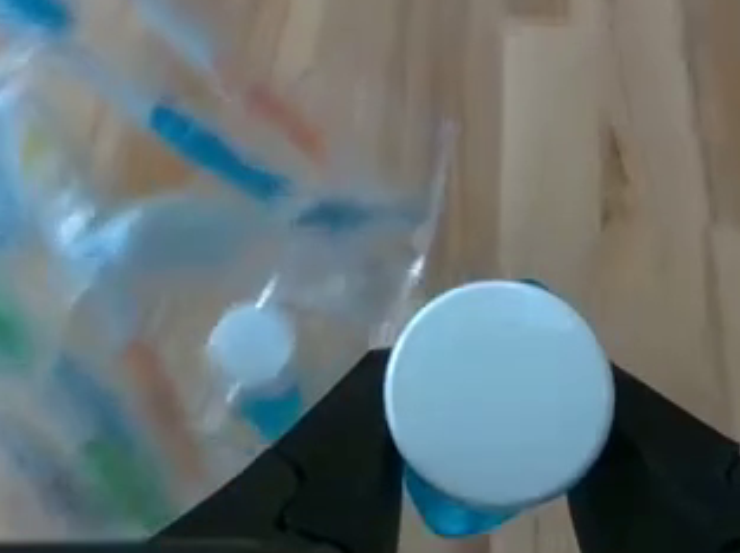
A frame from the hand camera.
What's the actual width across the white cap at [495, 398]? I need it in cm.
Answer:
2
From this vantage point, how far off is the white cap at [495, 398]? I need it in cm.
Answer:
7
